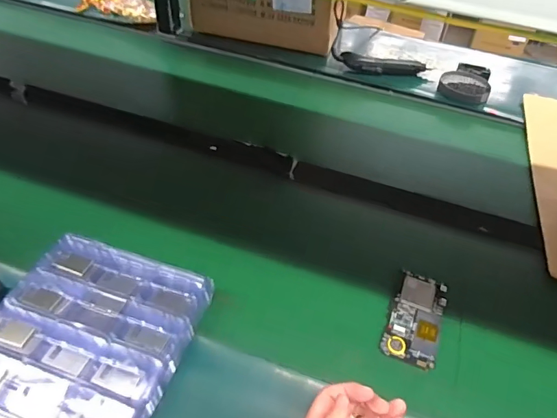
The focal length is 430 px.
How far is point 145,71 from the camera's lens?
0.934 meters

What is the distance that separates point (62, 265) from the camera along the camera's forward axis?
55.9cm

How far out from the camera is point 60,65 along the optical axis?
86.2 centimetres

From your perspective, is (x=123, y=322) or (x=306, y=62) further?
(x=306, y=62)

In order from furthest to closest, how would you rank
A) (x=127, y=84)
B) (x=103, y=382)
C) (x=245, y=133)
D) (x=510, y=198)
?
(x=245, y=133) → (x=127, y=84) → (x=510, y=198) → (x=103, y=382)

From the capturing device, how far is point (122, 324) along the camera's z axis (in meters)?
0.508

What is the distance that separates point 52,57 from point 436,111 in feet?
2.610

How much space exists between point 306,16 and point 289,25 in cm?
4.8

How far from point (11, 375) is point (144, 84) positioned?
649 mm

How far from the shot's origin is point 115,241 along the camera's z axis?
843 millimetres

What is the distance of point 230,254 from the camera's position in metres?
0.892

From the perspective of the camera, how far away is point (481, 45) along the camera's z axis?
251.5 cm

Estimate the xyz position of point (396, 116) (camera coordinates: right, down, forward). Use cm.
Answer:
(26.5, -21.0, 93.5)

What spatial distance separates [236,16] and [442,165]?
22.90 inches

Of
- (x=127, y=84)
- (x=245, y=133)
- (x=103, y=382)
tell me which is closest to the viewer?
(x=103, y=382)

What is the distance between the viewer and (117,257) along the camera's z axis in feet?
1.854

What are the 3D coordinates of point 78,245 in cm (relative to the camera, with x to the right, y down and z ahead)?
(-25.2, 4.3, 57.9)

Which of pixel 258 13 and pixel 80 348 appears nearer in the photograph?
pixel 80 348

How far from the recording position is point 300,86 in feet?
3.305

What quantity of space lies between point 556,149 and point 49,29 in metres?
1.207

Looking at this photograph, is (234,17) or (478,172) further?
(234,17)

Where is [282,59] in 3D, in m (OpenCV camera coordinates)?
(0.010, -0.366, 1.024)

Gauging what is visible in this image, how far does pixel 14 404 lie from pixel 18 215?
1.286 ft
